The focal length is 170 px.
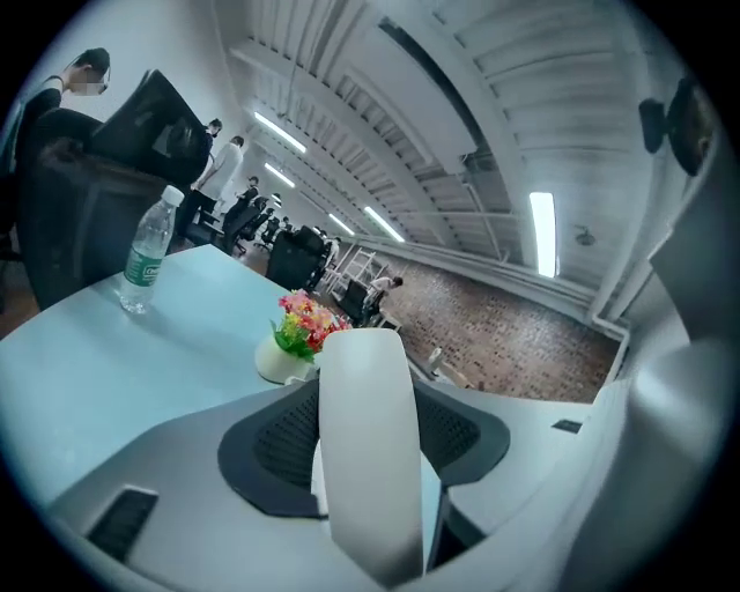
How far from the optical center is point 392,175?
264.6 centimetres

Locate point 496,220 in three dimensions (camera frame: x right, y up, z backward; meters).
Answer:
(1.986, 1.148, -2.270)

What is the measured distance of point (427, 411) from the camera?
75mm

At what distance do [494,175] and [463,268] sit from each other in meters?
2.179

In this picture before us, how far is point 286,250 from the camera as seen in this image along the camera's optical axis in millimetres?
1280

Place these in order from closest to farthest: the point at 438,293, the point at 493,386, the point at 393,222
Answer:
the point at 493,386
the point at 438,293
the point at 393,222

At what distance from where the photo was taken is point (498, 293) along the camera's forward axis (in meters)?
2.952

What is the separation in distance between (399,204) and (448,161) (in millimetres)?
2544

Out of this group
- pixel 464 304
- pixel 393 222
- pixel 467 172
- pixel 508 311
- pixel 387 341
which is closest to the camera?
pixel 387 341

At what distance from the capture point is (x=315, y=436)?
3.21 inches

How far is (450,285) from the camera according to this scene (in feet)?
12.538

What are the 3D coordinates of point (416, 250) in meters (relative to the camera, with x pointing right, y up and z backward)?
(1.288, 1.183, -4.624)

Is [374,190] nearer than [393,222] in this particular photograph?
Yes

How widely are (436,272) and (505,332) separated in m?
2.225

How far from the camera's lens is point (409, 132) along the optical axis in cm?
153.1

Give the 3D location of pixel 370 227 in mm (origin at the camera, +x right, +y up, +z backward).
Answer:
(26, 2197, -5572)

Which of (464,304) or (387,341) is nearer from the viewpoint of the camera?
(387,341)

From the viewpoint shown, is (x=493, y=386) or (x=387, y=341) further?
(x=493, y=386)

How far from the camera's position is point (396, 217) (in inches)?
181.89

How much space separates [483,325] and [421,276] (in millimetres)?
2097

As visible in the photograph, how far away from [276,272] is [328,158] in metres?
3.806

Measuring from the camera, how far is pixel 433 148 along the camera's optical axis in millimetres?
1564

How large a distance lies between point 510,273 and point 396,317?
2.781 metres
